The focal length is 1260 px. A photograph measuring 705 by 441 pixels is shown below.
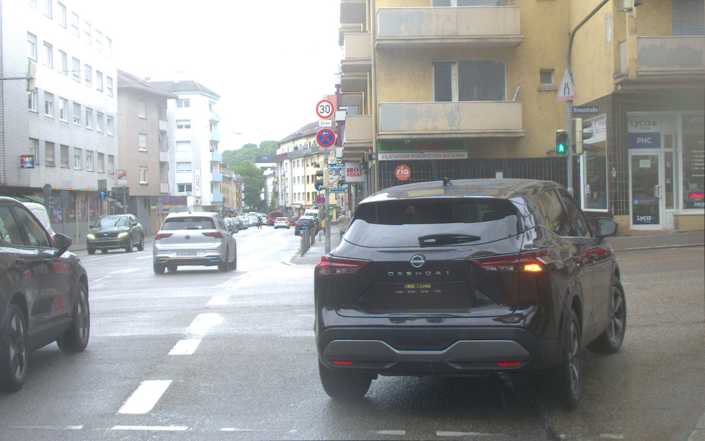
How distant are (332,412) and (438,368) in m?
0.76

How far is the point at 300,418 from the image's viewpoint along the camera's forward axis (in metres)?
8.48

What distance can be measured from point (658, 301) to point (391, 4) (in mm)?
24754

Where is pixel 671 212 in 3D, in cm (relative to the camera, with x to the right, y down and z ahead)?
(871, -9, 3404)

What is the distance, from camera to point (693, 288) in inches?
675

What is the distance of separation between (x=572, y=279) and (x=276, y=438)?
216 cm

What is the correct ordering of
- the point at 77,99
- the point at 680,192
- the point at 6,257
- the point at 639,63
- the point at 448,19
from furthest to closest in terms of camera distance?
1. the point at 77,99
2. the point at 448,19
3. the point at 680,192
4. the point at 639,63
5. the point at 6,257

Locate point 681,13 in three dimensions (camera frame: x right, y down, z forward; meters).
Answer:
(8.73, -5.31, 33.18)

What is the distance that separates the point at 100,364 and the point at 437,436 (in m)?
4.42

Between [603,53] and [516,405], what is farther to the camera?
[603,53]

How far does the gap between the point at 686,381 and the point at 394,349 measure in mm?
2954

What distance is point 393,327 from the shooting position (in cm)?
821

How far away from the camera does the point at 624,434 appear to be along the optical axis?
26.3 feet

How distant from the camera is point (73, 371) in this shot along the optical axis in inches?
442

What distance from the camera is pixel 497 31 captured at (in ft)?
125

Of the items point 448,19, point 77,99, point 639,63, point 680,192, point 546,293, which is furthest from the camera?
point 77,99

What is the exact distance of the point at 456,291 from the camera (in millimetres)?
8080

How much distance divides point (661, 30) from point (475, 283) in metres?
26.7

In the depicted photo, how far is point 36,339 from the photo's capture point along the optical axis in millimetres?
10326

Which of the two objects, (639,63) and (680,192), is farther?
(680,192)

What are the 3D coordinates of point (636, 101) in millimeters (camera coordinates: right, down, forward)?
(7637, -3032, 33535)

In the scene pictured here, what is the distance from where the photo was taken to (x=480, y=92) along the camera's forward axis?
39.8m
